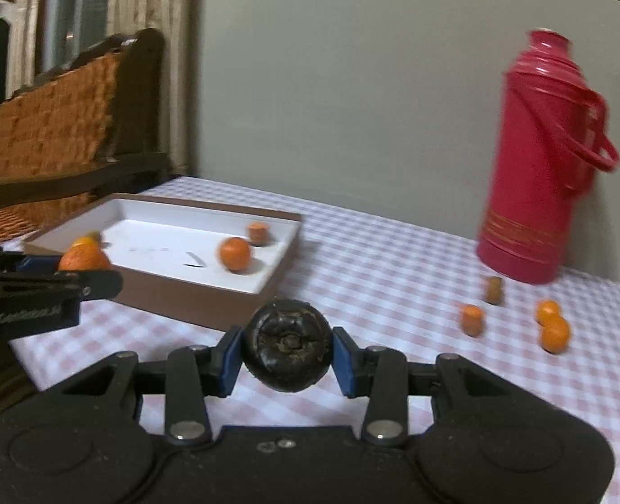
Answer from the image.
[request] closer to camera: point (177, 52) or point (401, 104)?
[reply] point (401, 104)
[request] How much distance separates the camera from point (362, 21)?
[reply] about 0.530 m
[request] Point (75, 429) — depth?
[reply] about 0.045 m
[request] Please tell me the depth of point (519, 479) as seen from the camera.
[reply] about 0.037 m
